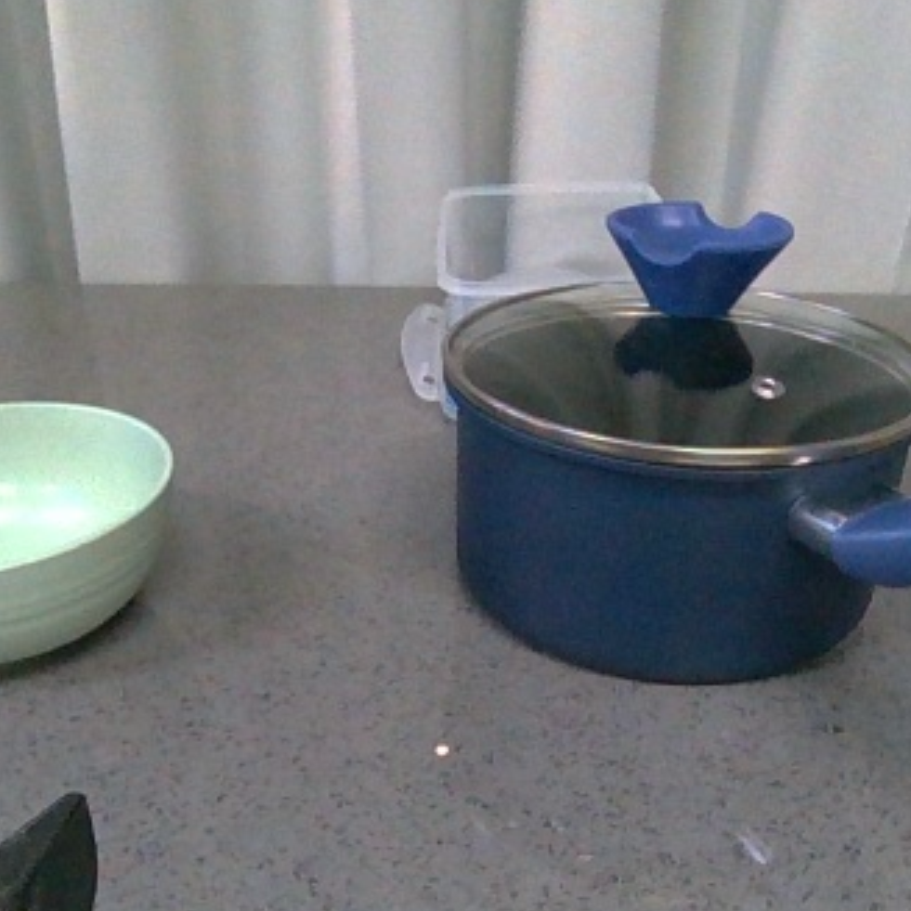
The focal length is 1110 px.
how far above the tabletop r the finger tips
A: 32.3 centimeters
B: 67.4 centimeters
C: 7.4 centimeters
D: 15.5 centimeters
D: 15.5 centimeters
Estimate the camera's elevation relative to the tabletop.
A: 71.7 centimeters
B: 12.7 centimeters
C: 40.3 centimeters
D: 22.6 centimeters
D: 22.6 centimeters
